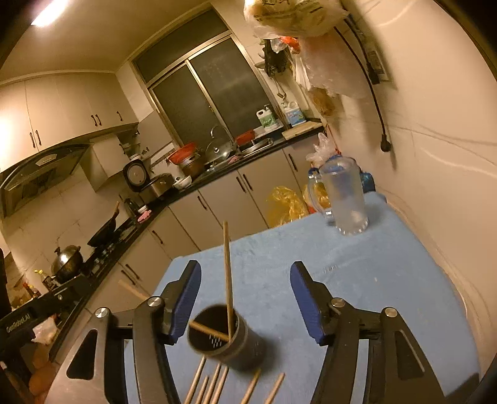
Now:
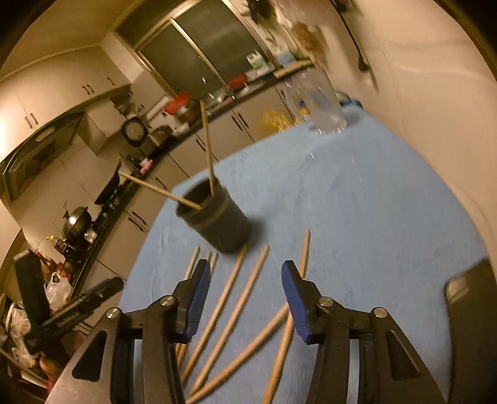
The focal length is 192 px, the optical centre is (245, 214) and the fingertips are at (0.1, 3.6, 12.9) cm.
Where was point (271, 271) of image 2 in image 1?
[285, 398]
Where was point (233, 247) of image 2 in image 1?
[246, 366]
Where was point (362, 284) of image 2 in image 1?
out of view
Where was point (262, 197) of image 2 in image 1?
[276, 311]
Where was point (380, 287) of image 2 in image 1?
out of view
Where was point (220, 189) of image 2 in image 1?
[238, 327]
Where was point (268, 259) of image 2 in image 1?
[283, 386]
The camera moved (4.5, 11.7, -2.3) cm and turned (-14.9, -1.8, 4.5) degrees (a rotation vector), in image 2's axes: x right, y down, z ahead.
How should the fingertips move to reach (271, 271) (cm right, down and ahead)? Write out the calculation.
Match in image 1: (285, 398)
Lens distortion: too large to triangulate
Depth by eye ≈ 24.0 cm
Right of the camera ≈ 3.4 cm
Down from the camera ≈ 7.4 cm
Offset = (right, down, depth) − fingertips = (3.4, 7.4, 24.0) − (0.1, 3.6, 12.9) = (3.3, 3.8, 11.1) cm
Between the fingers? no
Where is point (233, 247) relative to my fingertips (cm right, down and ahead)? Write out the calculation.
Match in image 1: (246, 366)
Lens distortion: too large to triangulate
Depth by eye ≈ 29.3 cm
Right of the camera = (x − centre x) × depth ÷ focal length = (233 − 245) × 29.3 ÷ 192 = -1.8 cm
Down from the camera = (y − centre y) × depth ÷ focal length = (247 − 214) × 29.3 ÷ 192 = 5.0 cm
Offset = (right, down, depth) − fingertips = (-1.8, 5.0, 29.3) − (0.1, 3.6, 12.9) = (-1.9, 1.4, 16.4) cm
Between the fingers? no
